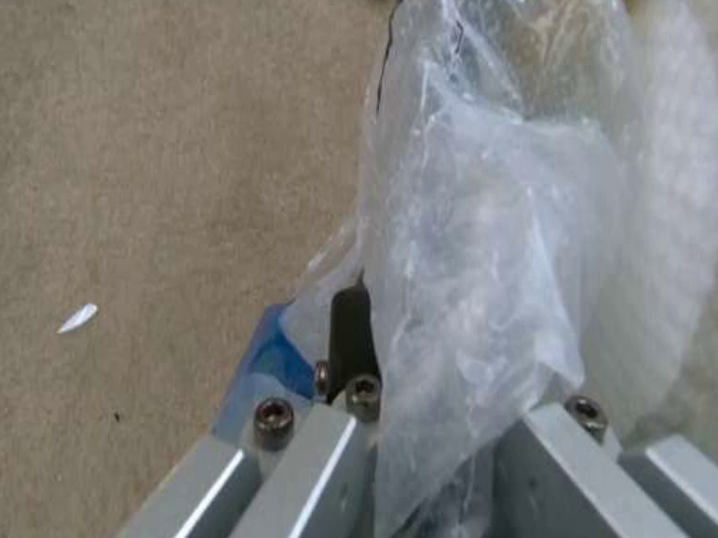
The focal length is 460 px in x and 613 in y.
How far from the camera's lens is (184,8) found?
0.46 meters

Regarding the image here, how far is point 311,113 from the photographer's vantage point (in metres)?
0.45

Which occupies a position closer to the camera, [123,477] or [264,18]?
[123,477]

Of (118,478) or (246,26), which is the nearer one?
(118,478)

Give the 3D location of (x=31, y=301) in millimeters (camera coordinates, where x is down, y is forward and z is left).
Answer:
(19, 344, 255)

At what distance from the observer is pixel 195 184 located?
399mm

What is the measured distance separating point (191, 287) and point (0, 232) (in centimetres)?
15.5

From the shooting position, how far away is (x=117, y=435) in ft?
1.08

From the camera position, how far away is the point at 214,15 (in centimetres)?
46.0

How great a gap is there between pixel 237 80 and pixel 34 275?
8.57 inches

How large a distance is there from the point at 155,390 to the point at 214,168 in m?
0.15

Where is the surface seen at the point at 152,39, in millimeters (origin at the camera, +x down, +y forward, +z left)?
(-167, 438, 201)

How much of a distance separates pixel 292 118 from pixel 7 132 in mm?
246

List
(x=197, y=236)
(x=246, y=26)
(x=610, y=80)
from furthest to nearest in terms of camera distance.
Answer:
(x=246, y=26)
(x=197, y=236)
(x=610, y=80)

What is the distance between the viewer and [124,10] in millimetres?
442

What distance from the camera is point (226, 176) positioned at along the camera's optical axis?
1.337 feet

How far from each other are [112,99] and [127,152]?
1.84 inches

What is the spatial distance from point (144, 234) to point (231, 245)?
0.07m

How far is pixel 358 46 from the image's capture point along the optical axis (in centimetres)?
48.3

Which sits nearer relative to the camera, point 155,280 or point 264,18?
point 155,280

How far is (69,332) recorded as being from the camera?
0.34m

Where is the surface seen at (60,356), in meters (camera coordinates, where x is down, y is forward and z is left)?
(0.050, 0.336, 0.227)

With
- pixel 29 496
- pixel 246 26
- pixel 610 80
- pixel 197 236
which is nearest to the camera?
pixel 610 80
